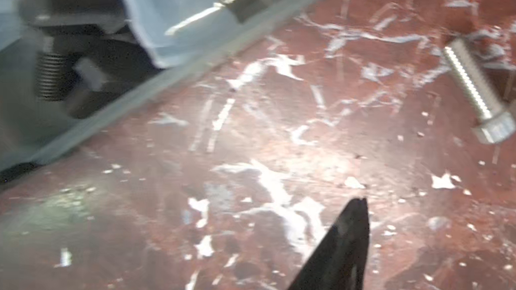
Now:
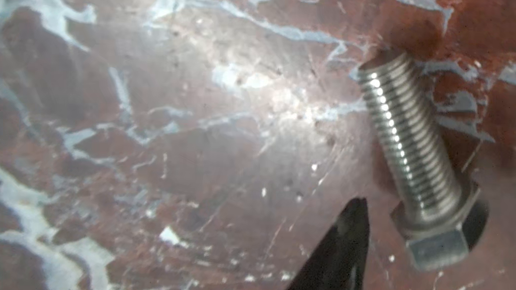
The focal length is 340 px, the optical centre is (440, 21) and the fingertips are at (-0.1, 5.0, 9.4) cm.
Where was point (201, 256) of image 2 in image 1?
[372, 192]
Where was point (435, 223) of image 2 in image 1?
[493, 118]
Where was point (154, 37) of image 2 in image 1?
[332, 63]
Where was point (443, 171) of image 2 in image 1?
[492, 92]
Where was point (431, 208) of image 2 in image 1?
[489, 112]
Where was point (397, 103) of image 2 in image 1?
[461, 62]
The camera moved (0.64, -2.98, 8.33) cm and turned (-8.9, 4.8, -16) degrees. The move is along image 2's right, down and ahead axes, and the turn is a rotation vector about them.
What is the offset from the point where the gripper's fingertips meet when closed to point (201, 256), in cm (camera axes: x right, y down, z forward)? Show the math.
In image 1: (372, 192)
Lens distortion: small
Without the rotation = (372, 192) rotated by (8.9, -4.8, 16) degrees = (311, 106)
Parallax in y = 106 - 256 = -150 px
Pixels from centre = 106 - 21 = 85 px
Depth = (focal length · move down - pixels from centre · move ahead) / parallax = (340 · (-2.98) - 85 · 8.33) / (-150) = (-1013.2 - 708.05) / (-150) = -1721.25 / (-150) = 11.5 cm
Right of the camera ≈ -8.1 cm
Down from the camera ≈ 7.5 cm
Offset = (right, down, depth) - fingertips = (-8.1, 7.5, 11.5) - (-0.1, 5.0, 9.4) = (-8.0, 2.5, 2.1) cm
Is that point where the fingertips would close? no
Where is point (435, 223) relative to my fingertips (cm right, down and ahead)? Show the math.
In image 1: (493, 118)
Lens distortion: small
Without the rotation = (493, 118) rotated by (8.9, -4.8, 16) degrees = (443, 69)
Parallax in y = 69 - 223 = -154 px
Pixels from centre = 69 - 21 = 48 px
Depth = (focal length · move down - pixels from centre · move ahead) / parallax = (340 · (-2.98) - 48 · 8.33) / (-154) = (-1013.2 - 399.84) / (-154) = -1413.04 / (-154) = 9.2 cm
Right of the camera ≈ -0.1 cm
Down from the camera ≈ 5.1 cm
Offset = (right, down, depth) - fingertips = (-0.1, 5.1, 9.2) - (-0.1, 5.0, 9.4) = (0.0, 0.1, -0.2) cm
Is that point where the fingertips would close? yes
